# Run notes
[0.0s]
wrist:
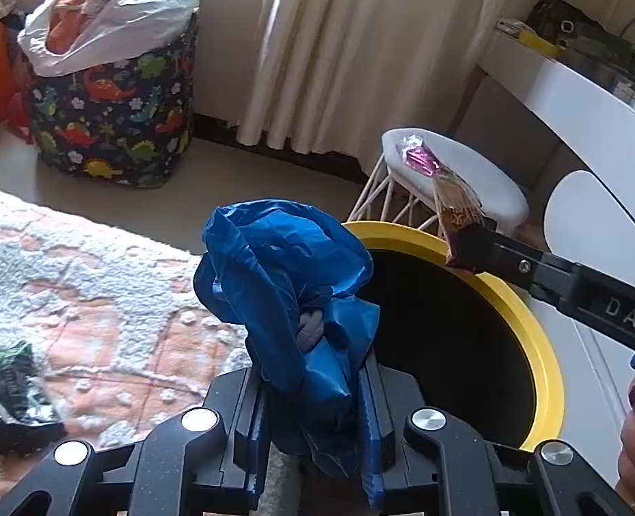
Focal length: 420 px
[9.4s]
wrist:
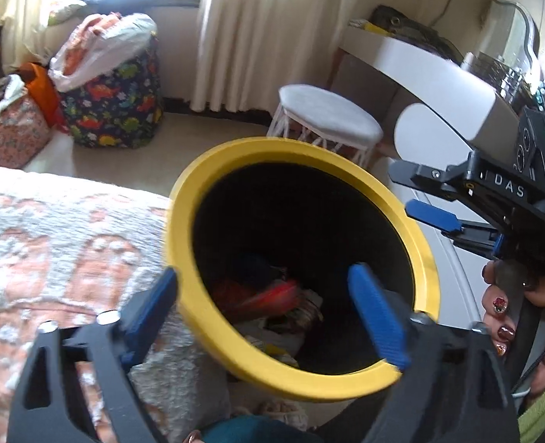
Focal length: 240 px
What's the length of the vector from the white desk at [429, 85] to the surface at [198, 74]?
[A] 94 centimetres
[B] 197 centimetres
[A]
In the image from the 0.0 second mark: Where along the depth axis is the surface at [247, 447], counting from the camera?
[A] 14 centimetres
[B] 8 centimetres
[B]
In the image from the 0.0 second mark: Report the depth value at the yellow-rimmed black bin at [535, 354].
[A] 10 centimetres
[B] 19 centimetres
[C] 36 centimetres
[C]
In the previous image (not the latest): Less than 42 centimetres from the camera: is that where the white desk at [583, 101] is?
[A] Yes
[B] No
[B]
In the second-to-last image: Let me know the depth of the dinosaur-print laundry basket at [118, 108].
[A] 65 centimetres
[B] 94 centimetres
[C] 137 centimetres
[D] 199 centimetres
[B]
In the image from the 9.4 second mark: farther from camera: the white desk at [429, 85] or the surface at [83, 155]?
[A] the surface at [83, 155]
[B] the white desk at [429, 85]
[A]
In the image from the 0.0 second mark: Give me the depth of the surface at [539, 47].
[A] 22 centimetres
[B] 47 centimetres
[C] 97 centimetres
[C]
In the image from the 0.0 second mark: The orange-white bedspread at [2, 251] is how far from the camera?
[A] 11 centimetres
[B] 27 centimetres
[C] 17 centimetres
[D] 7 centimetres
[B]
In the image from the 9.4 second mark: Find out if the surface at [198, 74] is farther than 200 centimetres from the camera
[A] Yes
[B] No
[B]
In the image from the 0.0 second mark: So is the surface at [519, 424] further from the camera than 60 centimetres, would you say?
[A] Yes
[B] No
[B]
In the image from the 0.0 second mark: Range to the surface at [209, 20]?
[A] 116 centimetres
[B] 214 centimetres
[A]
